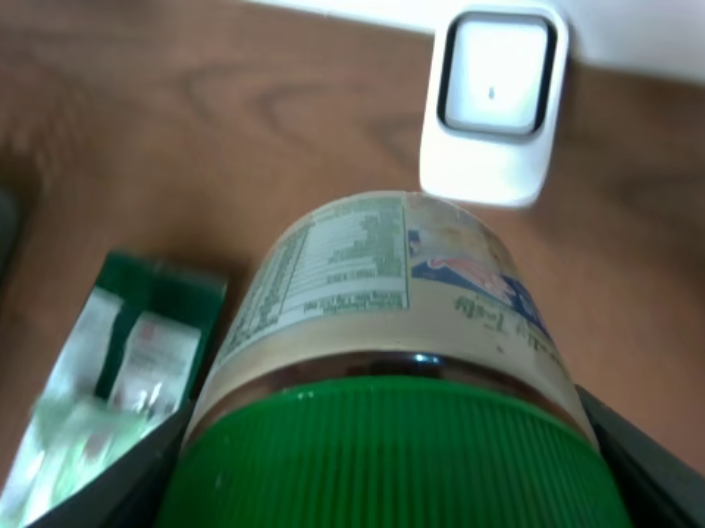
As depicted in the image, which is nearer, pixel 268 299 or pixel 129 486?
pixel 129 486

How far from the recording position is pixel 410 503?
5.1cm

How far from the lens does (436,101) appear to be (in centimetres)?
32.1

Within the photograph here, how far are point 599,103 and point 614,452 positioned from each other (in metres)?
0.383

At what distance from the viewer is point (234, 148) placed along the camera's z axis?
0.427 m

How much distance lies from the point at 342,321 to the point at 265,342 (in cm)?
1.3

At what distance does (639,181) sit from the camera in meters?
0.358

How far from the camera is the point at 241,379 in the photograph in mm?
72

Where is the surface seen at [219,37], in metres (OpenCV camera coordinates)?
(-0.126, -0.216, 0.457)

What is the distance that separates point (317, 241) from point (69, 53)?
521 mm

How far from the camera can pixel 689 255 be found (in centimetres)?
34.0

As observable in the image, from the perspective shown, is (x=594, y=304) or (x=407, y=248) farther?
(x=594, y=304)

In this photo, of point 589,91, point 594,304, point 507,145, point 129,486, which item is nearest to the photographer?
point 129,486

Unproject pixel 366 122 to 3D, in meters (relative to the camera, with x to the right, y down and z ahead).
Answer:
(0.012, -0.122, 0.409)

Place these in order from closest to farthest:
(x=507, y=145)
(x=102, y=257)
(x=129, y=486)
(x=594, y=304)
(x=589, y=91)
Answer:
(x=129, y=486) → (x=507, y=145) → (x=594, y=304) → (x=589, y=91) → (x=102, y=257)

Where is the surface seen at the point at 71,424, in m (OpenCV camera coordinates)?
(-0.202, 0.116, 0.350)

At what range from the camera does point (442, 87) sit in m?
0.320

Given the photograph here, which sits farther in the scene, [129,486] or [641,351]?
[641,351]

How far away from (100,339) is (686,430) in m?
0.440

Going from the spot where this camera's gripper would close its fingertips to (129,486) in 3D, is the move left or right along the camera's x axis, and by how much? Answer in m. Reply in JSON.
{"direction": "left", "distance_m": 0.034}

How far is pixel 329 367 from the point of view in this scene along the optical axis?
0.215 ft

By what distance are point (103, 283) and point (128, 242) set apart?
0.134 ft

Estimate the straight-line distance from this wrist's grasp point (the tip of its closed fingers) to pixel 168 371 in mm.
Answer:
301

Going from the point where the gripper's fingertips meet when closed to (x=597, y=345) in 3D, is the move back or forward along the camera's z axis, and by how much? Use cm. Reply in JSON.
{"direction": "forward", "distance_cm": 24.3}

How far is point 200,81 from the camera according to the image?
44.9cm

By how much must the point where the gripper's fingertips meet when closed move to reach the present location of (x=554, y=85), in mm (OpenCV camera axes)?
(128, -151, 209)

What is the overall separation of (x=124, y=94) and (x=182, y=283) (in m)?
0.215
